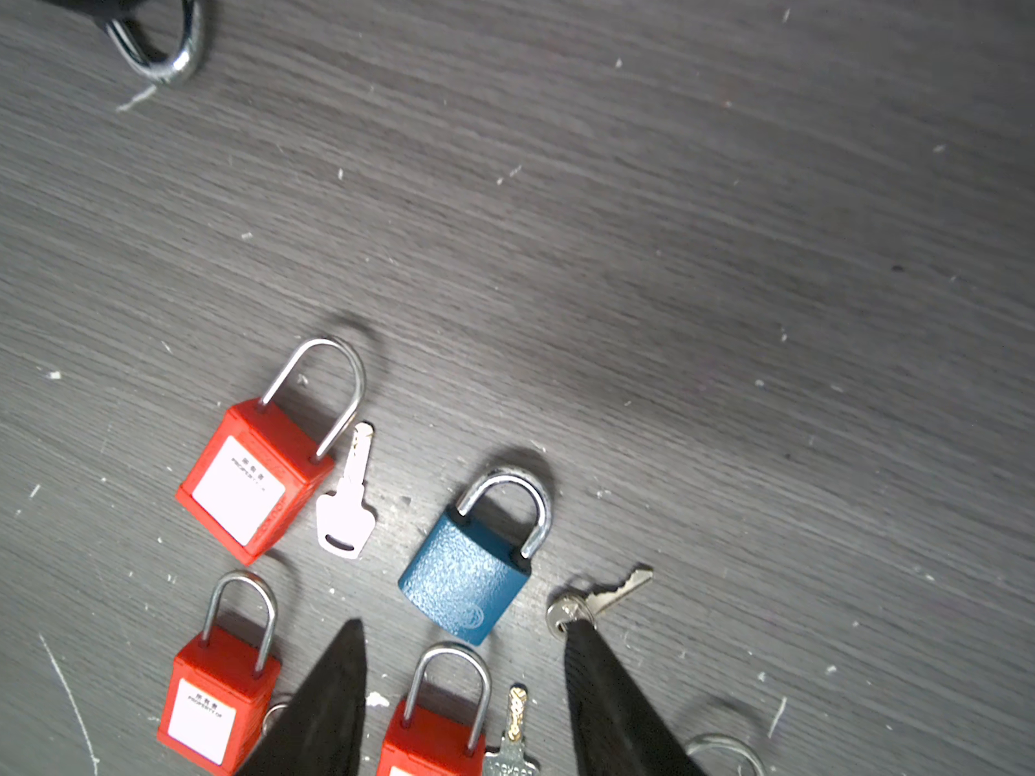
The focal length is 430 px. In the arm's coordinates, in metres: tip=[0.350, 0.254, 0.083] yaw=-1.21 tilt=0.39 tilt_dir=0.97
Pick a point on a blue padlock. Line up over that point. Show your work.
Blue padlock: pixel (465, 575)
Going straight down, the gripper lands at: (511, 508)
Offset right in the image ≈ -0.015 m
Offset up in the image ≈ -0.019 m
Image right, in the arm's axes = (cos(yaw), sin(yaw)) = (cos(-1.21), sin(-1.21)) = (0.353, -0.936)
Image up, in the arm's axes = (-sin(yaw), cos(yaw)) = (0.936, 0.353)
Move = offset right × image right + offset up × image up = -0.015 × (0.353, -0.936) + (-0.019) × (0.936, 0.353) = (-0.023, 0.007) m
Target = tip + move = (0.350, 0.254) + (-0.023, 0.007) = (0.327, 0.261) m
Distance to move = √((-0.023)² + 0.007²) = 0.024 m
Already lined up (within 0.02 m)? 0.024 ≥ 0.02, so no
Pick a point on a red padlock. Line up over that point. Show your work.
Red padlock: pixel (258, 473)
Going straight down, the gripper lands at: (511, 508)
Offset right in the image ≈ -0.088 m
Offset up in the image ≈ 0.014 m
Image right, in the arm's axes = (cos(yaw), sin(yaw)) = (cos(-1.21), sin(-1.21)) = (0.353, -0.936)
Image up, in the arm's axes = (-sin(yaw), cos(yaw)) = (0.936, 0.353)
Move = offset right × image right + offset up × image up = -0.088 × (0.353, -0.936) + 0.014 × (0.936, 0.353) = (-0.018, 0.087) m
Target = tip + move = (0.350, 0.254) + (-0.018, 0.087) = (0.332, 0.341) m
Distance to move = √((-0.018)² + 0.087²) = 0.089 m
Already lined up (within 0.02 m)? 0.089 ≥ 0.02, so no
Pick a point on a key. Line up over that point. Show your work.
Key: pixel (344, 518)
Going straight down, the gripper lands at: (511, 508)
Offset right in the image ≈ -0.066 m
Offset up in the image ≈ -0.009 m
Image right, in the arm's axes = (cos(yaw), sin(yaw)) = (cos(-1.21), sin(-1.21)) = (0.353, -0.936)
Image up, in the arm's axes = (-sin(yaw), cos(yaw)) = (0.936, 0.353)
Move = offset right × image right + offset up × image up = -0.066 × (0.353, -0.936) + (-0.009) × (0.936, 0.353) = (-0.032, 0.059) m
Target = tip + move = (0.350, 0.254) + (-0.032, 0.059) = (0.318, 0.313) m
Distance to move = √((-0.032)² + 0.059²) = 0.067 m
Already lined up (within 0.02 m)? 0.067 ≥ 0.02, so no
